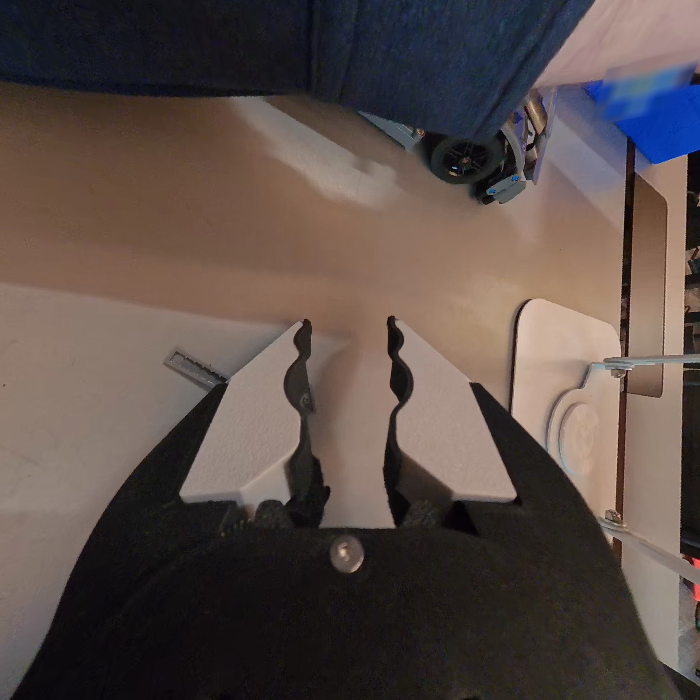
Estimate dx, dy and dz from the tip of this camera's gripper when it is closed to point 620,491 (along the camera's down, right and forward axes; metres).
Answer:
(0.162, 0.282, 0.154)

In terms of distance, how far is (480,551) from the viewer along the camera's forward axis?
0.050 meters

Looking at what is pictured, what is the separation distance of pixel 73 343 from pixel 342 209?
140mm

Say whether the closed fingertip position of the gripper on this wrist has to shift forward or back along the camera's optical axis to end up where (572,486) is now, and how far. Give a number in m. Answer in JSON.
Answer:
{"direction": "back", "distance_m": 0.088}

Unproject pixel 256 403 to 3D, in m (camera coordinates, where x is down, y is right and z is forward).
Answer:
(0.015, -0.027, 0.084)

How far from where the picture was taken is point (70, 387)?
0.113m

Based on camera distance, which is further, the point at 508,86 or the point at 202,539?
the point at 508,86

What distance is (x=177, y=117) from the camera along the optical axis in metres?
0.131

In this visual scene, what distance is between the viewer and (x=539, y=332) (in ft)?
0.801

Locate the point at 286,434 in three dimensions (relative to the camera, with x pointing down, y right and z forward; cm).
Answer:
(2.2, -1.6, 7.5)

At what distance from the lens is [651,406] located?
0.346 meters

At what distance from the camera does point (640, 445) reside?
0.330 m

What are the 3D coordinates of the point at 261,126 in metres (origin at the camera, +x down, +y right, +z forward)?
(-0.113, -0.044, 0.148)

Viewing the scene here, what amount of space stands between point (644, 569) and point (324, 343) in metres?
0.451

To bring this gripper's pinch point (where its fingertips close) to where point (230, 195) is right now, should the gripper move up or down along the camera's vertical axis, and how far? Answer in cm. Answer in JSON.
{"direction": "up", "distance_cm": 5.9}

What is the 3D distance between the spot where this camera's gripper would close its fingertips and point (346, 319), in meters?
0.016

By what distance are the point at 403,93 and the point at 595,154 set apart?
350 mm

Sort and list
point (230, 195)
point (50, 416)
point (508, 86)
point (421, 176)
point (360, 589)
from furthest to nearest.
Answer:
point (421, 176)
point (230, 195)
point (50, 416)
point (508, 86)
point (360, 589)

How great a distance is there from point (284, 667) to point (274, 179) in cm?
17.4

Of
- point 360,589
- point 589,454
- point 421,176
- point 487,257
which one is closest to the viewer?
point 360,589

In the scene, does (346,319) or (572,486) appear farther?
(346,319)

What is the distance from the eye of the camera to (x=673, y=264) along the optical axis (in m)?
0.385

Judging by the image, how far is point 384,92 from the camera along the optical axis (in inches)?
3.09

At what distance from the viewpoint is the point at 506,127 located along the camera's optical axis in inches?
5.98

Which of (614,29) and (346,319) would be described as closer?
(614,29)

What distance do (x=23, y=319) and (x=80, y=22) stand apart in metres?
0.096

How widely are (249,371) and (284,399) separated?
19 mm
